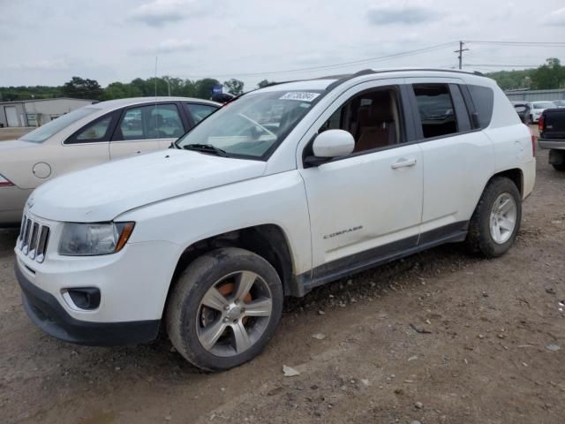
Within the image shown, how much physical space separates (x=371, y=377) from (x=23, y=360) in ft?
7.75

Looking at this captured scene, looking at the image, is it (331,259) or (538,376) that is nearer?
(538,376)

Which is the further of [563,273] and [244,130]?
[563,273]

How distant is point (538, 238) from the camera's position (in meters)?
5.44

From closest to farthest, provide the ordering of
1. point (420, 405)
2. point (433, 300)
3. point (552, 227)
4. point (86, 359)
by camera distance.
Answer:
point (420, 405) < point (86, 359) < point (433, 300) < point (552, 227)

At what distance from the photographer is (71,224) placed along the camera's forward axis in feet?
8.88

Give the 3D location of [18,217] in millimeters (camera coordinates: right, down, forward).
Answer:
(-2886, 63, 5320)

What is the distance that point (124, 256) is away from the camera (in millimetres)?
2611

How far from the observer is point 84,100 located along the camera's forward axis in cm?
6562

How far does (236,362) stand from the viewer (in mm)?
3098

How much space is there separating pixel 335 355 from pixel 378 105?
81.3 inches

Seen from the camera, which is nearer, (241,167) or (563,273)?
(241,167)

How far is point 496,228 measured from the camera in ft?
15.8

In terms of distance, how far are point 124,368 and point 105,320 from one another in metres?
0.74

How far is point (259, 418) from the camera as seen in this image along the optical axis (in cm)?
264

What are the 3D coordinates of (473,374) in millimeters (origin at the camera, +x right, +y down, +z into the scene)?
(1160, 983, 2957)

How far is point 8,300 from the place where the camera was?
4.37 meters

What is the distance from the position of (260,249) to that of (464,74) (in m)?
2.72

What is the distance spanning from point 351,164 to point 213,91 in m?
4.21

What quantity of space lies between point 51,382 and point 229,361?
115 centimetres

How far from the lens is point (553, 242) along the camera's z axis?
5293 mm

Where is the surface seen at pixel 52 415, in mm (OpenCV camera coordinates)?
(-1310, 1159, 2775)

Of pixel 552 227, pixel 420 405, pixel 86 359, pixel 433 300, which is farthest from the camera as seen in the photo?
pixel 552 227
